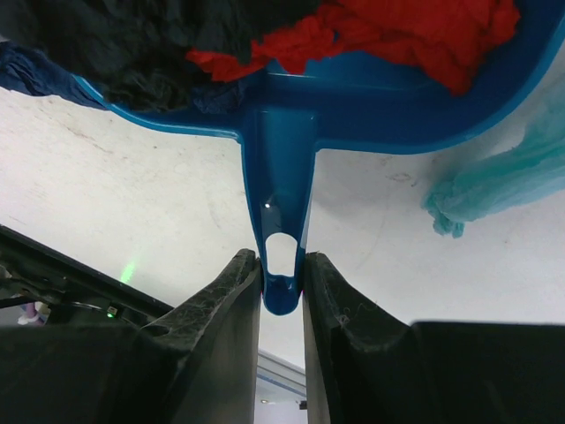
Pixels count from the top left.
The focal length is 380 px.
Question: Please determine whether the surface at (348, 186) is closer to the camera than the surface at (402, 289). Return JSON.
Answer: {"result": true}

Question: Give me the depth of the surface at (22, 256). [mm] Return JSON.
Answer: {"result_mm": 262}

Question: how far is the surface at (56, 45) from the surface at (536, 24) in real life
[mm] Return JSON.
Answer: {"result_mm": 101}

Question: Looking at this photo, what's the depth of the surface at (536, 24)? [mm] Return JSON.
Answer: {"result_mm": 82}

Question: Which one is more distant from the lens: the surface at (436, 204) or the surface at (385, 41)? Return JSON.
Answer: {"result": "surface at (436, 204)"}

